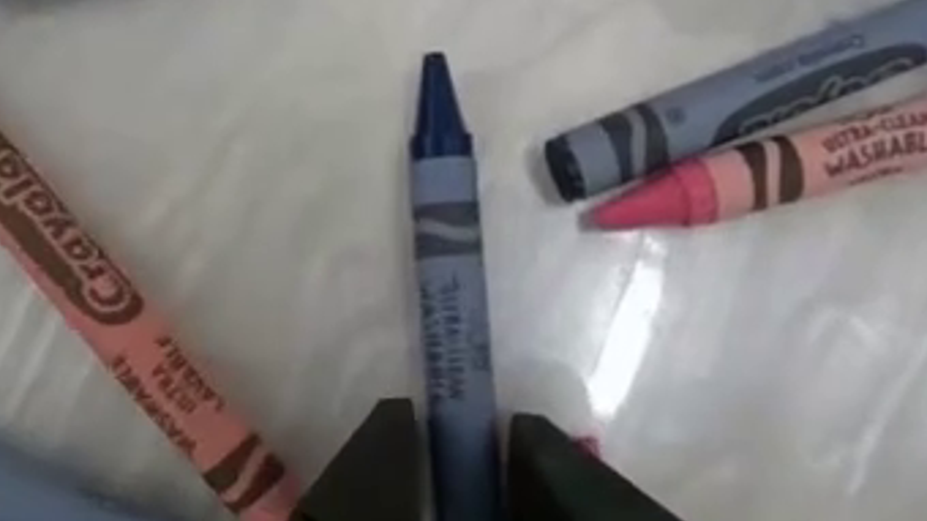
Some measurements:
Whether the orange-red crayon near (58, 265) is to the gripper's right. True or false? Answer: false
